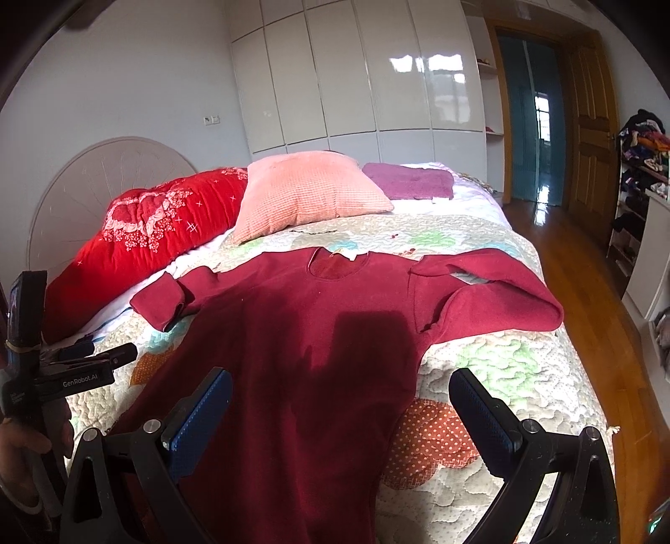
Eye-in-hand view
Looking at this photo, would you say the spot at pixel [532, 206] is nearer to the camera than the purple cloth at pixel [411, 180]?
no
